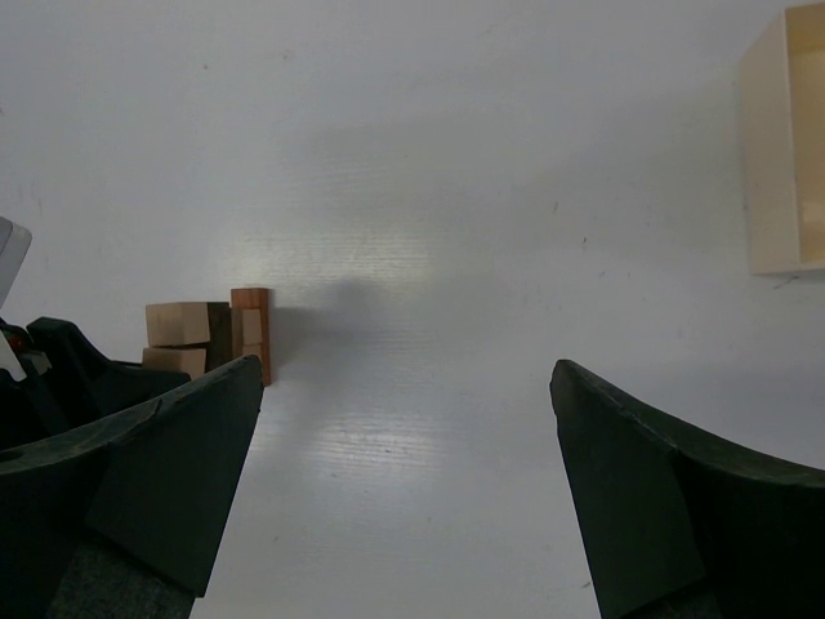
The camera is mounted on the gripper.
[request] Turning the picture 90 degrees anticlockwise into portrait, which half would hold the tan cube at 173,323, the top or bottom?
(A) bottom
(B) top
[reply] A
[request] If the pale wooden box at 783,67 were slid straight up to the top edge of the photo, would it still be in the left half?
(A) yes
(B) no
[reply] B
